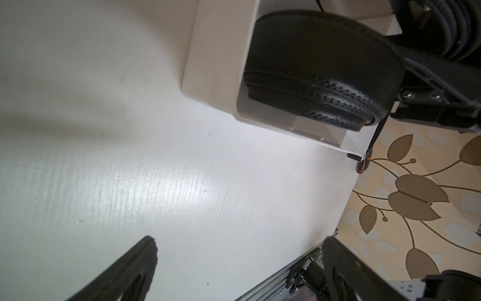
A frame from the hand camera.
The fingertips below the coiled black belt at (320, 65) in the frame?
yes
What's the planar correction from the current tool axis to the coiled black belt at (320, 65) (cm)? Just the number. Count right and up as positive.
+4.4, +8.5
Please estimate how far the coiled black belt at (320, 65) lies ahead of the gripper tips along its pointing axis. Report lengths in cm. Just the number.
3.9
